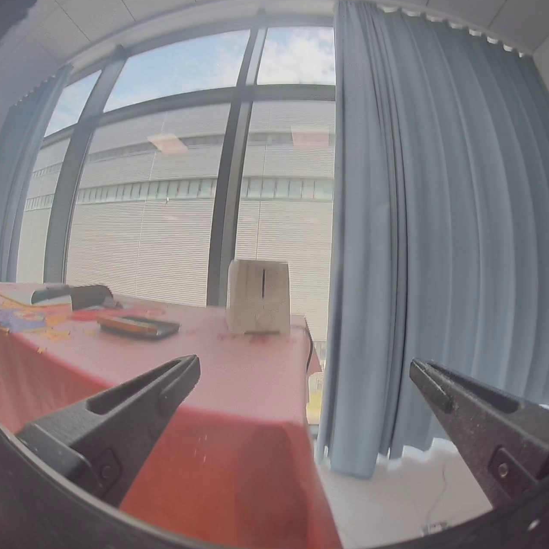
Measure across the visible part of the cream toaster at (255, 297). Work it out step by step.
True size: about 13.5 cm
Endpoints: (228, 297), (290, 297)
Size in the image = 290 - 228 = 62 px
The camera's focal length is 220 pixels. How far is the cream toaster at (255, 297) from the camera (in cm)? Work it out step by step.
Distance = focal length * true size / size in the image = 220 * 13.5 / 62 = 47.9 cm
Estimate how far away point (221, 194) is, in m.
1.089
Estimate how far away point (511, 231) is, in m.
0.907
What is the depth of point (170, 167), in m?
1.216
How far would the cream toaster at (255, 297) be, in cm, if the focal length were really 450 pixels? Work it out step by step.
Distance = focal length * true size / size in the image = 450 * 13.5 / 62 = 98.0 cm
